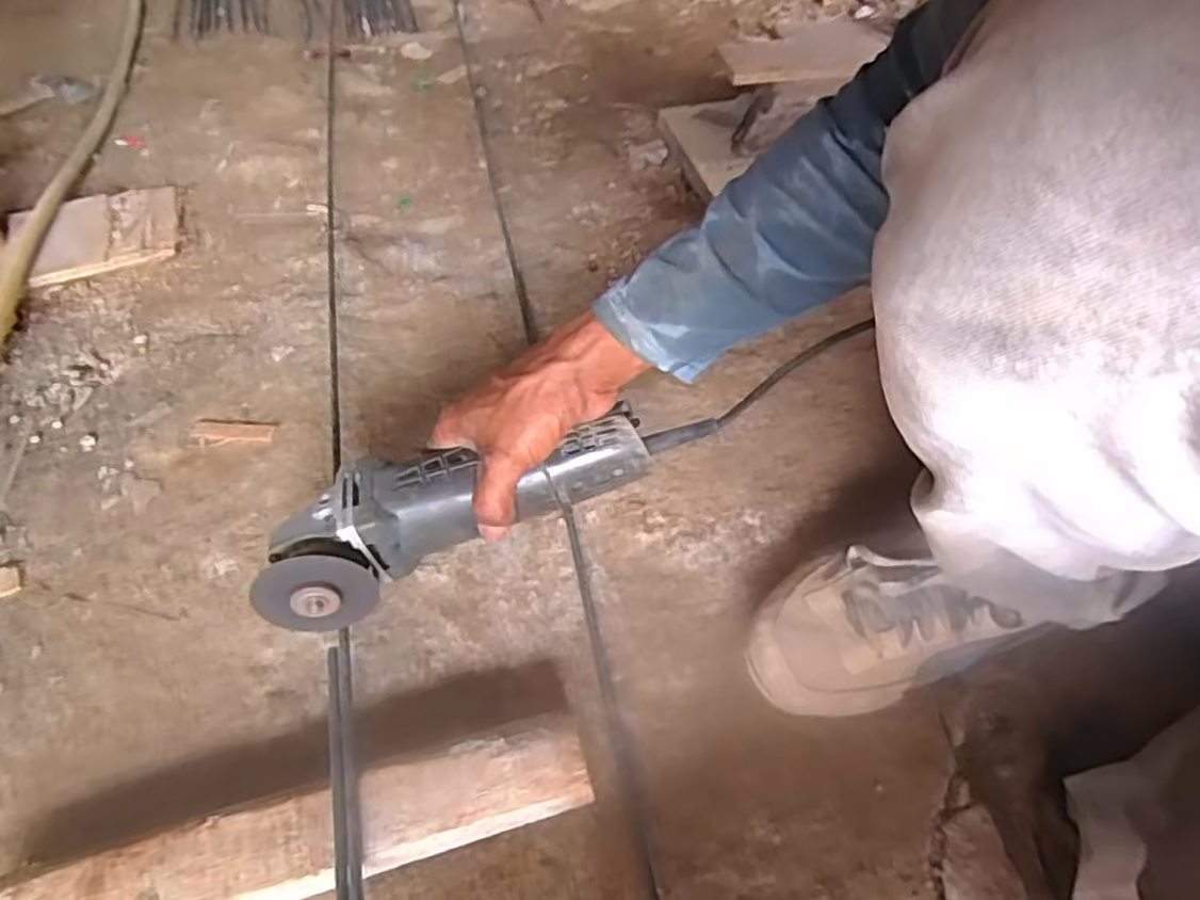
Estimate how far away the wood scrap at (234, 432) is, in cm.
67.2
